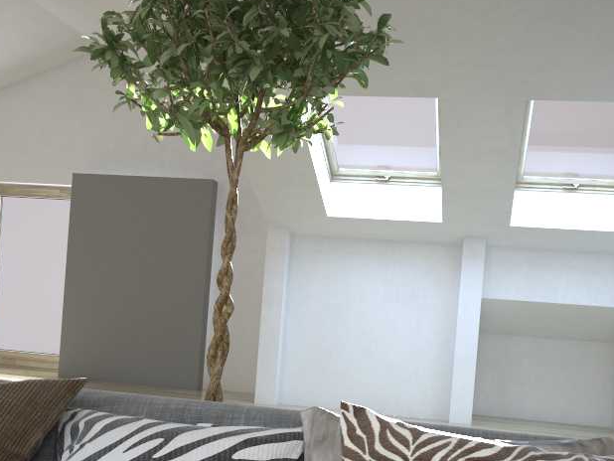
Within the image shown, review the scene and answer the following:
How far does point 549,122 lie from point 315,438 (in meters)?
5.83

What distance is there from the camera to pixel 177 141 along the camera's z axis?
987 cm

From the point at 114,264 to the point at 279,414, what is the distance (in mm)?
7916

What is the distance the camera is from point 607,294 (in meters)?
8.02

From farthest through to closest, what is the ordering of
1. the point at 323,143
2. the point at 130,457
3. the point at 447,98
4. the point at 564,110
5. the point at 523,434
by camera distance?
the point at 323,143, the point at 564,110, the point at 447,98, the point at 523,434, the point at 130,457

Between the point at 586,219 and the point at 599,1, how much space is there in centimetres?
280

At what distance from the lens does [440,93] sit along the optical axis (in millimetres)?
6328

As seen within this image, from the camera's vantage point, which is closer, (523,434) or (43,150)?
(523,434)

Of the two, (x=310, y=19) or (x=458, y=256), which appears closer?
(x=310, y=19)

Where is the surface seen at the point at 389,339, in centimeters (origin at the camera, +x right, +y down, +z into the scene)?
(79, 104, 835)

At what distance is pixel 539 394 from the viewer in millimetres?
8839

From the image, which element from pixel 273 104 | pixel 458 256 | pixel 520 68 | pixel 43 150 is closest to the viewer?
pixel 273 104

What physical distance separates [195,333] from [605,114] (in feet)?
15.2

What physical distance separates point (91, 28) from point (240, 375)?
382 centimetres

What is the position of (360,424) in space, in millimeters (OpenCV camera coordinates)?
(96, 350, 1566)

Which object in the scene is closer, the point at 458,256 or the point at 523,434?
the point at 523,434

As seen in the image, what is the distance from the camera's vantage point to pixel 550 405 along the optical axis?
8806 millimetres

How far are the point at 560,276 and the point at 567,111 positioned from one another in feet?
5.89

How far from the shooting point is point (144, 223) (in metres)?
9.51

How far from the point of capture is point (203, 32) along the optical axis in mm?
2307

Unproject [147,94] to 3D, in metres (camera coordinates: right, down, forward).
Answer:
(-0.41, -0.34, 2.30)

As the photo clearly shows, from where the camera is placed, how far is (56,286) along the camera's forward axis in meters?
10.2

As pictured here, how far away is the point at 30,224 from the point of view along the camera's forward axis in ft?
33.9
